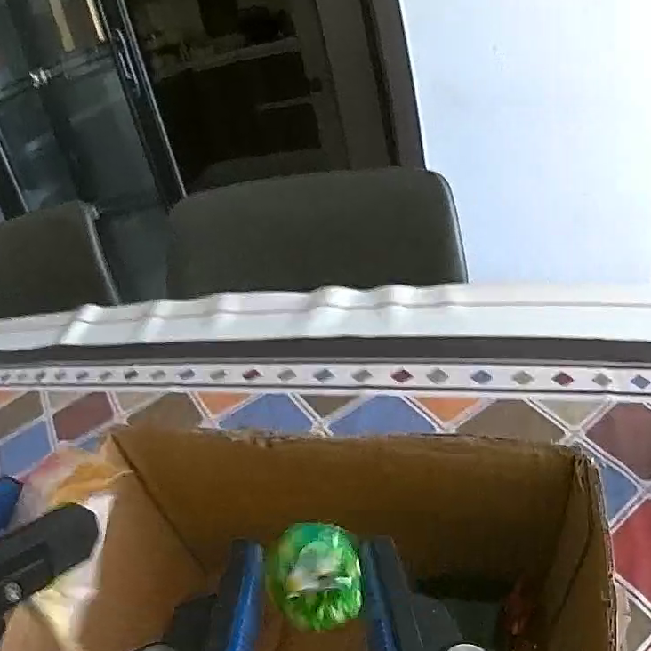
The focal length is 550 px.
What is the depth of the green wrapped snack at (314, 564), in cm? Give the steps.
Real span ≈ 2.5 cm
Opposite edges: (313, 522), (318, 632)
Apparent span = sqrt((318 - 313)^2 + (632 - 522)^2) = 110 px
Depth = focal length * real span / apparent span = 550 * 2.5 / 110 = 12.5 cm
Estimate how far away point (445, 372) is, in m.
0.47
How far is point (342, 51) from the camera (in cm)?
119.6
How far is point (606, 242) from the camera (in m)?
1.18
